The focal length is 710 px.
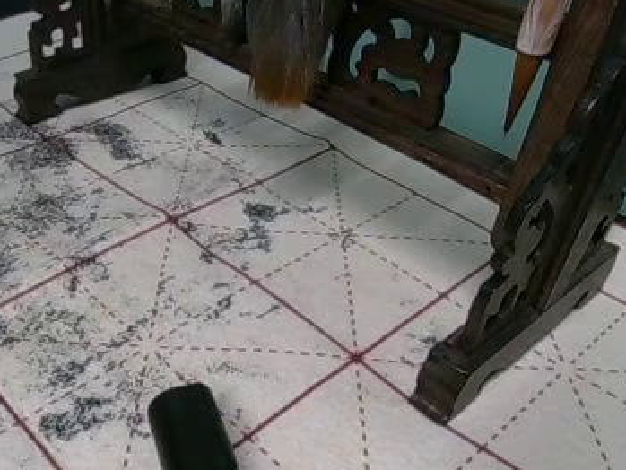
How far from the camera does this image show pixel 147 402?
218mm

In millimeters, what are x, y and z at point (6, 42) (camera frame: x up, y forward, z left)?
(122, 437, 193)

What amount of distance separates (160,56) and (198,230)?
0.146 meters

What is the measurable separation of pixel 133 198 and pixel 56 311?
77mm

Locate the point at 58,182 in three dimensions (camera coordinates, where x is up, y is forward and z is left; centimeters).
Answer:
(2.5, 31.5, 11.6)

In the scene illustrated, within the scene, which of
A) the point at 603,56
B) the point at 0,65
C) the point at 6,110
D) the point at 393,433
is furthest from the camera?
the point at 0,65

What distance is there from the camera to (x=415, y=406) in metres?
0.230

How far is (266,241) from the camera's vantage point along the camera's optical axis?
29.4cm

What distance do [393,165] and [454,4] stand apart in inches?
5.07

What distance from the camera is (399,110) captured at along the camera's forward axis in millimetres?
260

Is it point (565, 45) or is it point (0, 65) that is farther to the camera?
point (0, 65)

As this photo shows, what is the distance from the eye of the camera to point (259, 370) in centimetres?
23.5

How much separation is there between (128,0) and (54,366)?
0.635 ft

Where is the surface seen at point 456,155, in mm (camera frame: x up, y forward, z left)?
(26, 247, -46)

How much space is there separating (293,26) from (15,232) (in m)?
0.139

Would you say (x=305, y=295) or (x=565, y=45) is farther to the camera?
(x=305, y=295)

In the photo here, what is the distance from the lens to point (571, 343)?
0.859 ft

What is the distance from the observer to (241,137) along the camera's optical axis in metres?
0.363

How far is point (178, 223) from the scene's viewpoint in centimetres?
29.7

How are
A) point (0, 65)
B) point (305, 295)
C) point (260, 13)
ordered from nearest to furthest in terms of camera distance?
point (260, 13) < point (305, 295) < point (0, 65)

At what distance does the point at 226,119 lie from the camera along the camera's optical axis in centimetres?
37.6

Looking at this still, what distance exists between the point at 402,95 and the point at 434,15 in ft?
0.103
